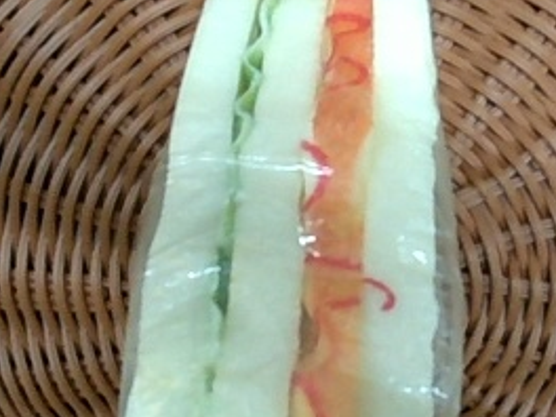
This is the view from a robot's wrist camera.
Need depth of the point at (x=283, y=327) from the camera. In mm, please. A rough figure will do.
128
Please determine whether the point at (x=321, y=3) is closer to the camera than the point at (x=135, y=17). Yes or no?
Yes.
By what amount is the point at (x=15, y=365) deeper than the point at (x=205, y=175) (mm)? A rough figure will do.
82
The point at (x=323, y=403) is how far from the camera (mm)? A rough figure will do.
121
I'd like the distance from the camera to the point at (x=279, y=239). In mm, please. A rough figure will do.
137
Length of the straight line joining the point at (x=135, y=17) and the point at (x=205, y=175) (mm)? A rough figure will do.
76
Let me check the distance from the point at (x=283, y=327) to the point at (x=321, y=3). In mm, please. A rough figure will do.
72
